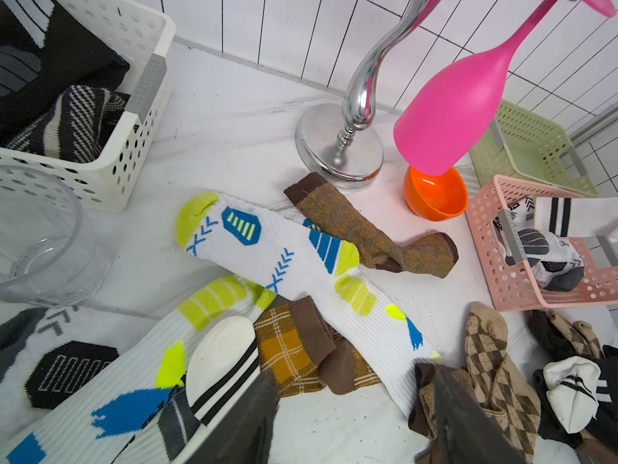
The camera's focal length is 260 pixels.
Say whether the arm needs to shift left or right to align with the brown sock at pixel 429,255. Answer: right
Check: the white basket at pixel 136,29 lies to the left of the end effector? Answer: Yes.
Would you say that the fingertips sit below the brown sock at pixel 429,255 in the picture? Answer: Yes.
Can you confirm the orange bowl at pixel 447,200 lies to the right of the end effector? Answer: Yes.
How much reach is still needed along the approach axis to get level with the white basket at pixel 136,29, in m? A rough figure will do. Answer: 0.31
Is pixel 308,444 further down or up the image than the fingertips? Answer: Down.
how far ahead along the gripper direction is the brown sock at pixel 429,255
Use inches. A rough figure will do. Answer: 10
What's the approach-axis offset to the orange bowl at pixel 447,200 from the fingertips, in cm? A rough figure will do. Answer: 35
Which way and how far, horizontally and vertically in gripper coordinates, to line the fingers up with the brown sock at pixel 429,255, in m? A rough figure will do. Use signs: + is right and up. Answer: 0.12, -0.11
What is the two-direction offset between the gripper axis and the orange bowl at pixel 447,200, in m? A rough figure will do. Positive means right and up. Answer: 0.17, -0.06
